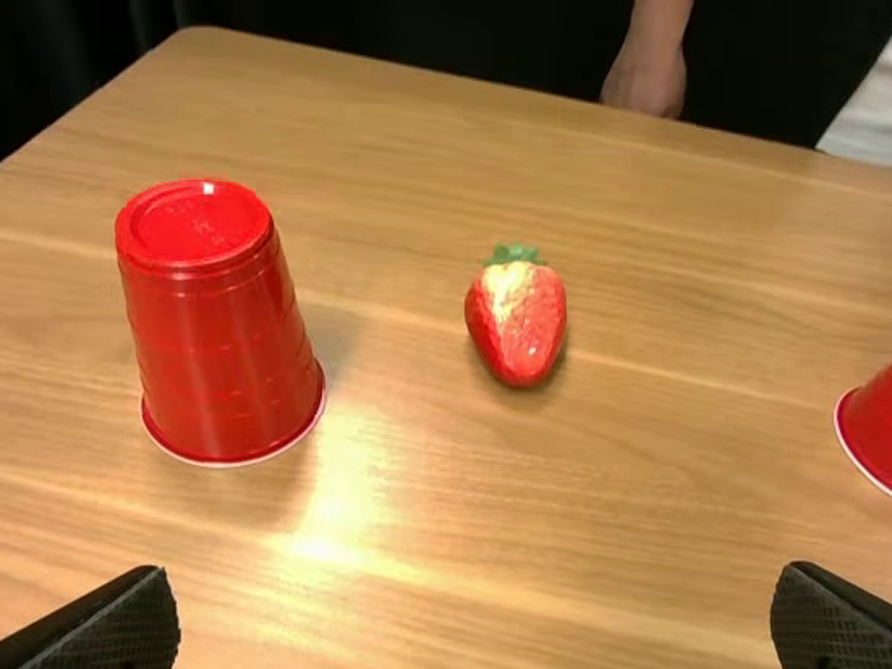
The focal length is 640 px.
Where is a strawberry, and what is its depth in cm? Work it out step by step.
Location: (518, 318)
Endpoints: (465, 316), (565, 316)
Apparent size = 565 - 465 = 100 px
True size ≈ 5.7 cm
Distance from the camera = focal length × true size / apparent size = 640 × 5.7 / 100 = 36.5 cm
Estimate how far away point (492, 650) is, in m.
0.272
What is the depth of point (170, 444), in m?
0.315
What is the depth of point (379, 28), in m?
0.669
